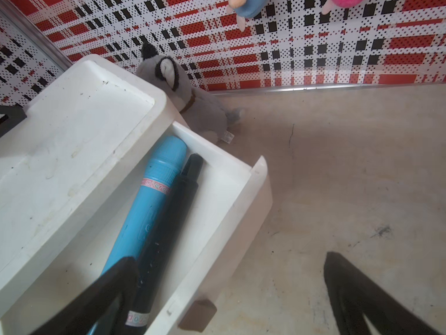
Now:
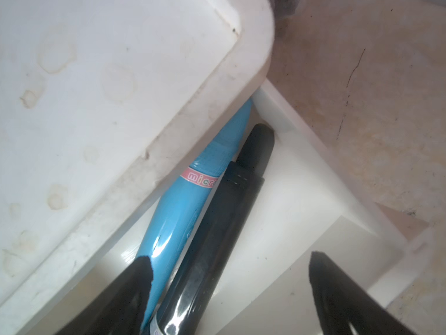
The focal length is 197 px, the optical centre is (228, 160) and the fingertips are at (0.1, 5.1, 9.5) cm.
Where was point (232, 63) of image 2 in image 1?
[151, 112]
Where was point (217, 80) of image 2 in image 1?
[145, 119]
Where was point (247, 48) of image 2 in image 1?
[156, 106]
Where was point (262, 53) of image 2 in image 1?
[162, 106]
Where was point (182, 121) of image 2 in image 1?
[130, 136]
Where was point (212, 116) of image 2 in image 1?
[142, 131]
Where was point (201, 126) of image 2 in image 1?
[137, 135]
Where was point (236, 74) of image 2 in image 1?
[152, 115]
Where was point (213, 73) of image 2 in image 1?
[143, 117]
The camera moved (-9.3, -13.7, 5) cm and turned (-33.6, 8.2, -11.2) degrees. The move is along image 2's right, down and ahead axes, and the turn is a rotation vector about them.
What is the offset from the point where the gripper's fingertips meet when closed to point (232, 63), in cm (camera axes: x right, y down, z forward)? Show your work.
In image 1: (151, 112)
Lens distortion: small
Without the rotation = (151, 112) rotated by (33.6, -8.2, 11.2) degrees = (100, -99)
Shift in y = -99 - 63 = -162 px
Pixels from centre = -99 - 160 = -259 px
Depth = (focal length * move down - pixels from centre * move ahead) / shift = (197 * (-13.7) - (-259) * 5) / (-162) = (-2698.9 - (-1295)) / (-162) = -1403.9 / (-162) = 8.7 cm
Right of the camera ~ 0.2 cm
Down from the camera ~ -4.0 cm
Offset = (right, down, depth) - fingertips = (0.2, -4.0, 8.7) - (0.1, 5.1, 9.5) = (0.1, -9.1, -0.8) cm
Between the fingers? no
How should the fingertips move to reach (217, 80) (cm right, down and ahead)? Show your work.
In image 1: (145, 119)
Lens distortion: small
Without the rotation = (145, 119) rotated by (33.6, -8.2, 11.2) degrees = (91, -86)
Shift in y = -86 - 80 = -166 px
Pixels from centre = -86 - 160 = -246 px
Depth = (focal length * move down - pixels from centre * move ahead) / shift = (197 * (-13.7) - (-246) * 5) / (-166) = (-2698.9 - (-1230)) / (-166) = -1468.9 / (-166) = 8.8 cm
Right of the camera ~ -0.5 cm
Down from the camera ~ -3.3 cm
Offset = (right, down, depth) - fingertips = (-0.5, -3.3, 8.8) - (0.1, 5.1, 9.5) = (-0.6, -8.4, -0.7) cm
Between the fingers? no
